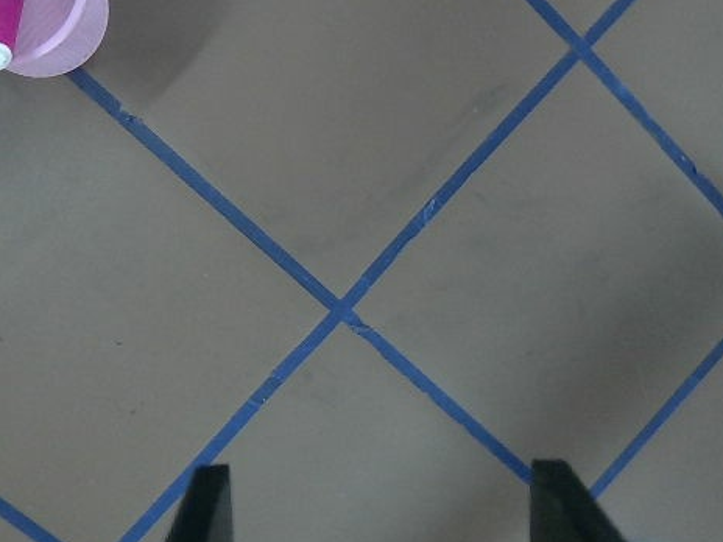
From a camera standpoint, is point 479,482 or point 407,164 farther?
point 479,482

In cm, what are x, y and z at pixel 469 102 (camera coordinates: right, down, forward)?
(7.2, -11.3, 48.3)

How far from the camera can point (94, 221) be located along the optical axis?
448mm

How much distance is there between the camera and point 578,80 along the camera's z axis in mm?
496

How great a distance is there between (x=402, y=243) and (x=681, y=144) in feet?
0.697

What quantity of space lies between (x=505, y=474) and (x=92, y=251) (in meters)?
0.328

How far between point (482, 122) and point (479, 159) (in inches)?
0.99

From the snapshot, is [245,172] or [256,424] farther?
[256,424]

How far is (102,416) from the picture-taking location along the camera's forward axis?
0.470 metres

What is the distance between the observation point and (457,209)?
0.495 meters

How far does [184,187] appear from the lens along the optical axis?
45.5cm

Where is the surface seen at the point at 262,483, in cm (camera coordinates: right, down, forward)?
(-6.8, 14.5, 50.1)

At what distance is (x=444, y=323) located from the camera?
19.97 inches

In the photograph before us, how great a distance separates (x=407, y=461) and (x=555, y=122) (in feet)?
0.844

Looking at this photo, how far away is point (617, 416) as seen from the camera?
0.547 meters

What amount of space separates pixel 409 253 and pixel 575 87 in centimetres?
16.0

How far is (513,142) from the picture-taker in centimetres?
49.4

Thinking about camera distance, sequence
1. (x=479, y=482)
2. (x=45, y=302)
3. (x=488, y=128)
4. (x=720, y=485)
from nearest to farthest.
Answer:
1. (x=45, y=302)
2. (x=488, y=128)
3. (x=479, y=482)
4. (x=720, y=485)

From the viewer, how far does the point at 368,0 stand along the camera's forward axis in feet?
1.503

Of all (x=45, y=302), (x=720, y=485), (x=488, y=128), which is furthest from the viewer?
(x=720, y=485)

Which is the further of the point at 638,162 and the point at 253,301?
the point at 638,162

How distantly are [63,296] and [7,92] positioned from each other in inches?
5.11

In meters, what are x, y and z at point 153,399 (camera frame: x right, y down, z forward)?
(-0.137, 0.085, 0.475)
